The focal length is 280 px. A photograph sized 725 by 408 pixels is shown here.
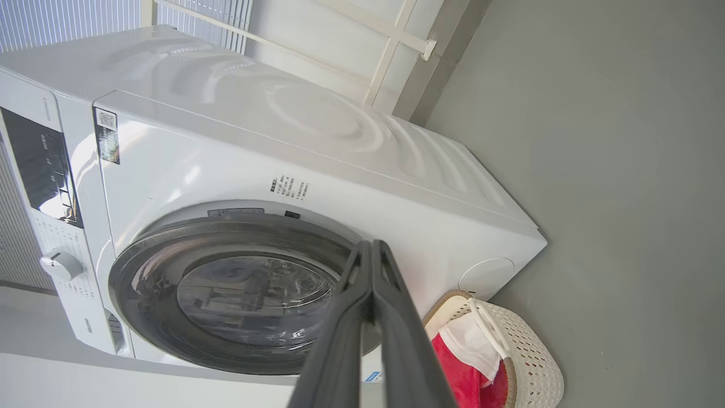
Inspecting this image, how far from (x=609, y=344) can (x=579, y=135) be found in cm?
35.4

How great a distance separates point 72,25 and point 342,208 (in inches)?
54.07

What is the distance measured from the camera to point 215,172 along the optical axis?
0.37 m

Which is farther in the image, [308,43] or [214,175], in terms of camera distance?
[308,43]

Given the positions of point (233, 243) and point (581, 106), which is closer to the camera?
point (233, 243)

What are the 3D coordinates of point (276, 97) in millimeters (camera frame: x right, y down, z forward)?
(-161, -199, 528)

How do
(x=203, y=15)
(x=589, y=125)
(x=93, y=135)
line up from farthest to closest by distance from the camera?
(x=203, y=15), (x=589, y=125), (x=93, y=135)

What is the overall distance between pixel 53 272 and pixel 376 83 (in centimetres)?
111.9

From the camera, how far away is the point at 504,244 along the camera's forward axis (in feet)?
1.61

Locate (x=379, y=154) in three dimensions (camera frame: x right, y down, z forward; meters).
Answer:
(0.033, -0.087, 0.510)

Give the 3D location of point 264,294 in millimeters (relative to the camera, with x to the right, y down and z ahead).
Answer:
(-193, 185, 553)

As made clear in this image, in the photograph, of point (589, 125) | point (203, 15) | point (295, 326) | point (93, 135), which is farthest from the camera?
point (203, 15)

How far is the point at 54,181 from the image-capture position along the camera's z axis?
0.36 m

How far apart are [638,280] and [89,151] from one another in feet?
2.44

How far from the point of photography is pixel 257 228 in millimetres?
376

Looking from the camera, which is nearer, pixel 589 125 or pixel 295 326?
pixel 589 125

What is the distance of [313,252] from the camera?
0.41 metres

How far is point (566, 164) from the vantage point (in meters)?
0.52

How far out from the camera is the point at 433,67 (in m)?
1.02

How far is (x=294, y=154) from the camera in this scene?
39.1 cm

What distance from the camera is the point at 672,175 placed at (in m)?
0.35

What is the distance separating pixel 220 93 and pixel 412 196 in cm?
35.6

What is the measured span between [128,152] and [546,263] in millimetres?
678
